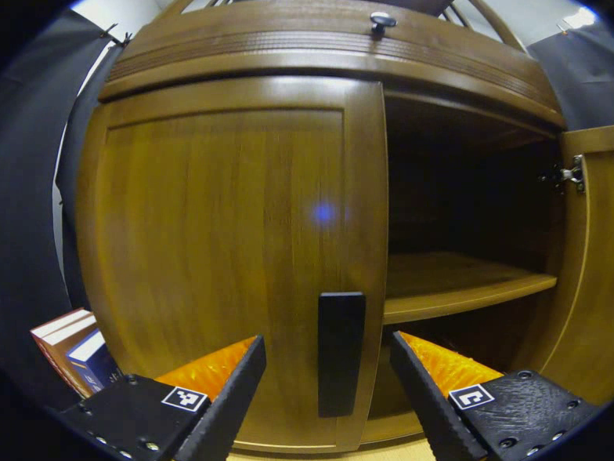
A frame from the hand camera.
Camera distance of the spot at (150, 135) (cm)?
Roughly 15.7 centimetres from the viewpoint.
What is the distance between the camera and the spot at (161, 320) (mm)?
176 millimetres, roughly.
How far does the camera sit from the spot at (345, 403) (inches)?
Around 6.8 inches.
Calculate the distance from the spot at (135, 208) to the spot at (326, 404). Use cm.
roughly 24.5 centimetres
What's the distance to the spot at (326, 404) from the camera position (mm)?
Estimated at 173 millimetres.
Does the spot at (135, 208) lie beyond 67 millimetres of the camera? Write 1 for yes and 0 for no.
1
